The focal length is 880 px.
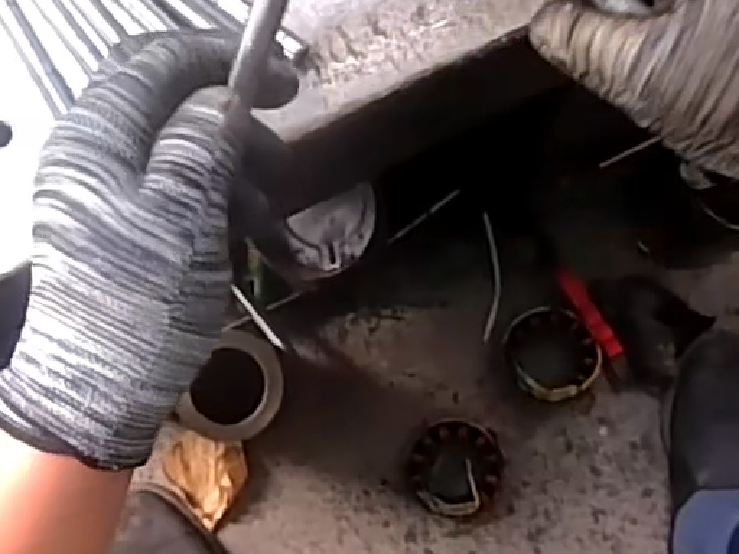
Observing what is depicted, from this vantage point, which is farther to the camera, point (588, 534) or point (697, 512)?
point (588, 534)

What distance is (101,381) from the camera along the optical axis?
0.275 m

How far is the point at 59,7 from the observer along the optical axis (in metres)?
0.412

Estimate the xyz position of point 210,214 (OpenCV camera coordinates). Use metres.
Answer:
(-0.050, -0.020, 0.275)

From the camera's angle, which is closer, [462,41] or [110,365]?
[110,365]

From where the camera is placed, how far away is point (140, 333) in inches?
10.71

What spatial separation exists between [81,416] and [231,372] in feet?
1.371

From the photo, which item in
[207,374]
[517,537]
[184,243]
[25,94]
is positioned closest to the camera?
[184,243]

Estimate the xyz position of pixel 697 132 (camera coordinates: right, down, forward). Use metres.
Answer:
(0.100, -0.044, 0.272)

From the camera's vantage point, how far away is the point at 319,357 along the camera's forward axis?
32.67 inches

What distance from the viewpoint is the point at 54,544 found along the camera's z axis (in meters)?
0.294

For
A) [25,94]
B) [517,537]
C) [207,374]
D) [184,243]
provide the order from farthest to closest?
[517,537], [207,374], [25,94], [184,243]

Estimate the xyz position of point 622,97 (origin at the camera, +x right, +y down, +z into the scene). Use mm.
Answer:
(80, -57, 282)

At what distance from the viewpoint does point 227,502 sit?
2.640ft

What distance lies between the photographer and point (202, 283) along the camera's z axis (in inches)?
10.84

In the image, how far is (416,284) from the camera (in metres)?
0.847

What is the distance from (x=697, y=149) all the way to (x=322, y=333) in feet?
1.895

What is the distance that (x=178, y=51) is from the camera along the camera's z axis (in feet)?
0.989

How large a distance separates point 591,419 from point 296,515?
0.935 ft

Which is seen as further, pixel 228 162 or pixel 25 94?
pixel 25 94

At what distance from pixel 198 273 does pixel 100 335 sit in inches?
1.42

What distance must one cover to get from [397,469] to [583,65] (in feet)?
1.904

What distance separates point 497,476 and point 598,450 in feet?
0.349
